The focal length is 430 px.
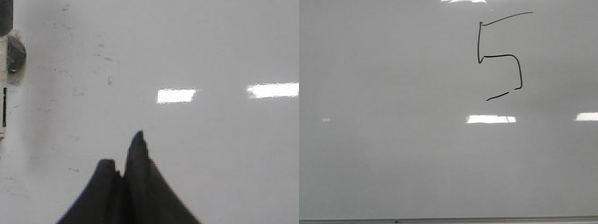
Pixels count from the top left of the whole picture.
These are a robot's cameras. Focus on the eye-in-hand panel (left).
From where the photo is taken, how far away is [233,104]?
0.32 metres

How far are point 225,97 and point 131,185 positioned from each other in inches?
9.11

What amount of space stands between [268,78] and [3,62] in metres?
0.19

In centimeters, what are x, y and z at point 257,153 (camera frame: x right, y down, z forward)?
(7.7, 2.9, 31.6)

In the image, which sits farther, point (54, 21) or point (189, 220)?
point (54, 21)

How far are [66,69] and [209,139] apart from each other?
0.386ft

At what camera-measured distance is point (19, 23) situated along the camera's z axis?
1.058 ft

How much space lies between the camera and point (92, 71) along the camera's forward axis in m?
0.32

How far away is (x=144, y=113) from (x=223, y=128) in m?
0.06

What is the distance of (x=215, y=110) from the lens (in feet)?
1.05

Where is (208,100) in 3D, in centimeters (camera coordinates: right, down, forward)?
(4.3, -0.8, 31.9)

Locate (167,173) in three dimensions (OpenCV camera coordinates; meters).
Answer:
(0.013, 0.044, 0.315)

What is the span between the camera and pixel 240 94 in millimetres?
319

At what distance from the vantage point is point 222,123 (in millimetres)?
318

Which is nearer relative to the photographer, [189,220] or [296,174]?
[189,220]

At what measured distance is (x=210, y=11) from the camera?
0.32 metres

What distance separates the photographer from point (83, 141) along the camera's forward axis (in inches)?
12.52

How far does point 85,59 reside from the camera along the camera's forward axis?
322 millimetres

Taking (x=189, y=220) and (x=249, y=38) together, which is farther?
(x=249, y=38)

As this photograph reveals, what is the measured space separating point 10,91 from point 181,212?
0.856ft

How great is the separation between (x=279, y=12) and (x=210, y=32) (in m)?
0.05
